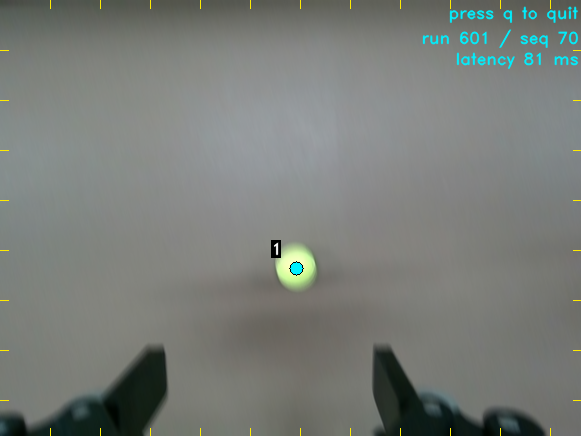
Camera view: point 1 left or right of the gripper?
right
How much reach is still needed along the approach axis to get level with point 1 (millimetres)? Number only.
383
